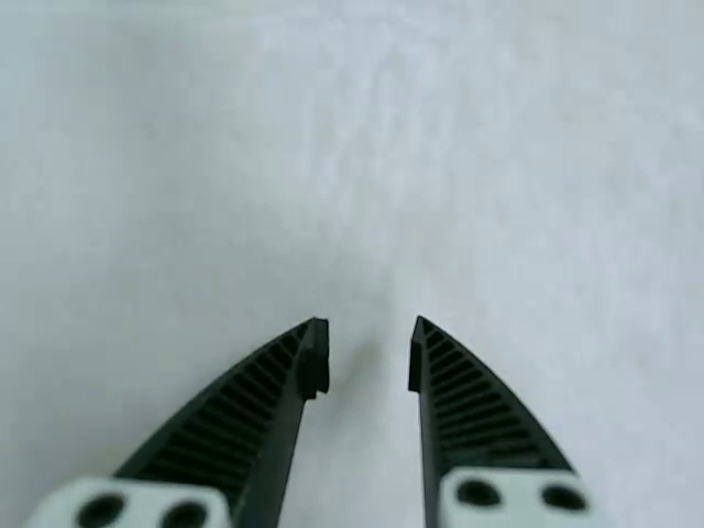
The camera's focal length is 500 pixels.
please estimate depth for the point at [237, 484]
The point at [237, 484] sits about 3.1 inches away.
Work out how far the point at [111, 435] is from the camera's viewpoint.
About 6.2 inches.
How far does the point at [65, 404] lie from the point of view of this shot?
About 6.4 inches.
Compare the point at [571, 364] with the point at [26, 257]: which one is closer to the camera?
Should be the point at [571, 364].
